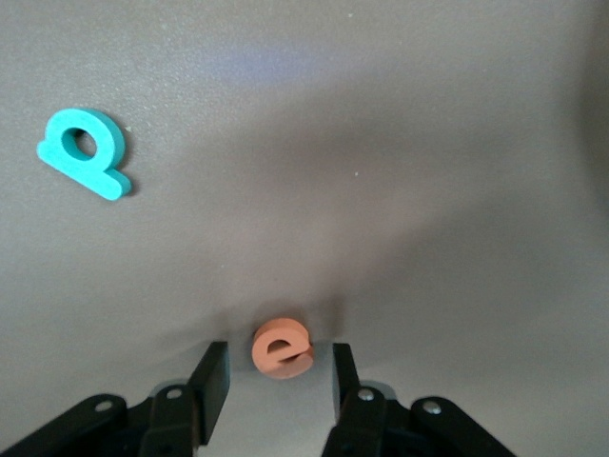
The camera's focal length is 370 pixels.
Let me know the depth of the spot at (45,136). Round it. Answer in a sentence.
It's roughly 13 cm from the lens.
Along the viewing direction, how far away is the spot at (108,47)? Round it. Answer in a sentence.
It's 13 cm away.
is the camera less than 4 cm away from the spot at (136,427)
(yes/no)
No.
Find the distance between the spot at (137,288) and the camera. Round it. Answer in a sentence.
Its depth is about 15 cm.
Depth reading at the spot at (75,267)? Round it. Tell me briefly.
15 cm or so.
